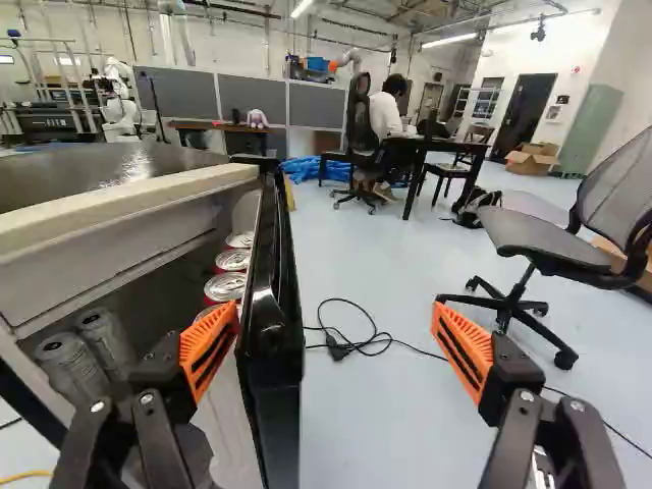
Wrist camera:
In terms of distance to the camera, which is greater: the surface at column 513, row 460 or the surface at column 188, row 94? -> the surface at column 188, row 94
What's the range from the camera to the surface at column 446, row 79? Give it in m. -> approximately 7.60 meters
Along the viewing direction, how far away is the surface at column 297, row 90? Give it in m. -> approximately 3.33 meters
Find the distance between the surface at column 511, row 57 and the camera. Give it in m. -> approximately 6.04 meters
